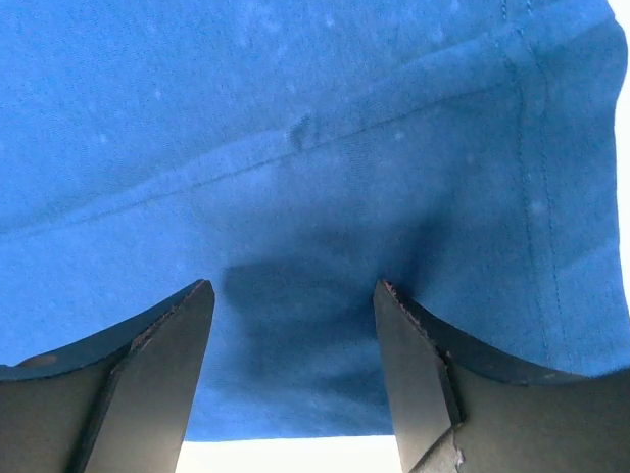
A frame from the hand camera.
Along the viewing direction, how far away is pixel (493, 279)? Roughly is fine.
Answer: 0.14 m
Along the viewing direction, how far away is pixel (575, 350)? Roughly is fine.
Answer: 0.14 m
Along the viewing direction, how far away is pixel (78, 134)? Roughly is fine.
Answer: 0.15 m
Along the viewing direction, how far away is pixel (146, 270)? Roughly is fine.
Answer: 0.16 m
